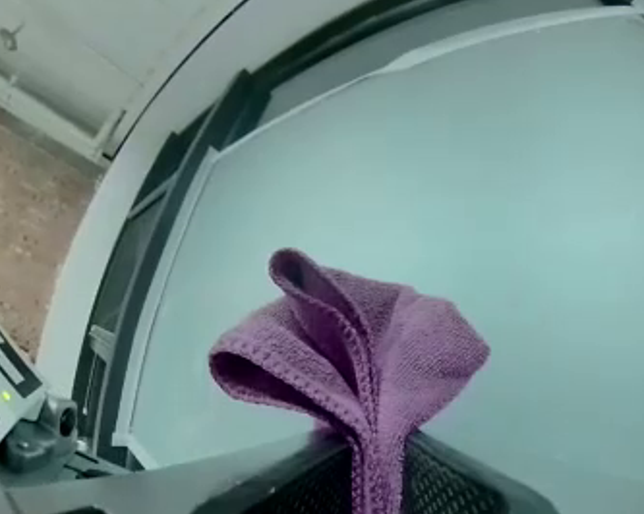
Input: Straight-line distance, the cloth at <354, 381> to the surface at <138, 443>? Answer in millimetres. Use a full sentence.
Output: distance from the cloth at <354, 381> to the surface at <138, 443> is roughly 1190 millimetres
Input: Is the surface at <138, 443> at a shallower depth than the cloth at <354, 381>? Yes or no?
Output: No
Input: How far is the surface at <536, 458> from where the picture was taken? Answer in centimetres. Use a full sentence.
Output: The surface at <536, 458> has a depth from the camera of 22.2 centimetres.
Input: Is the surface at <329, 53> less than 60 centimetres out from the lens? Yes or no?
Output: No
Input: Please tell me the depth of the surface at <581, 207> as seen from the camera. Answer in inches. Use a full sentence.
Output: The range from the camera to the surface at <581, 207> is 12.0 inches.
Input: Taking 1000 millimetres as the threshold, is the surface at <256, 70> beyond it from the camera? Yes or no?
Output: Yes
